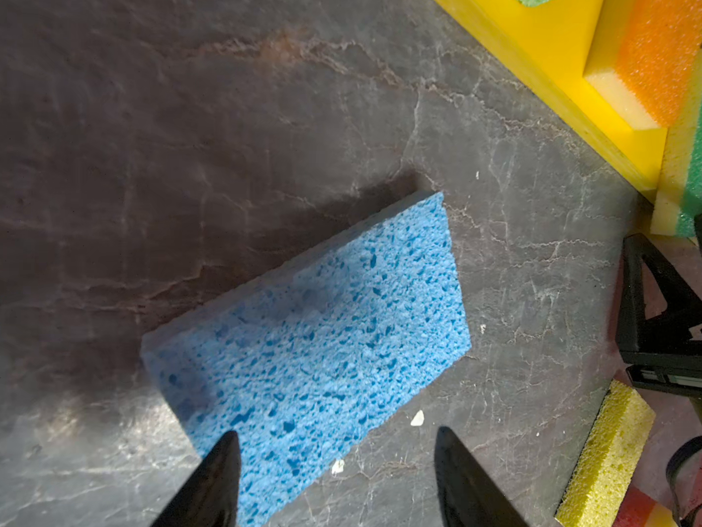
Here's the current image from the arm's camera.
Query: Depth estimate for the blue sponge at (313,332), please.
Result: Close to 119 millimeters.
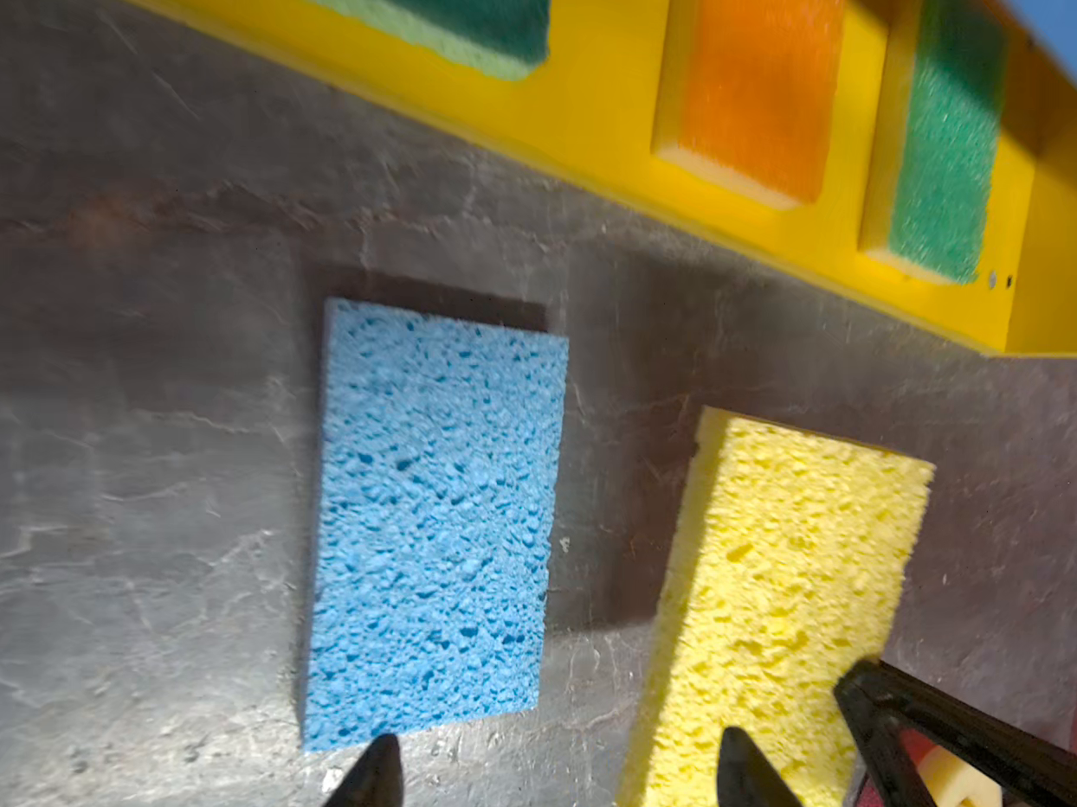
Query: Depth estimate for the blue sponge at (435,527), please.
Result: Close to 179 millimeters.
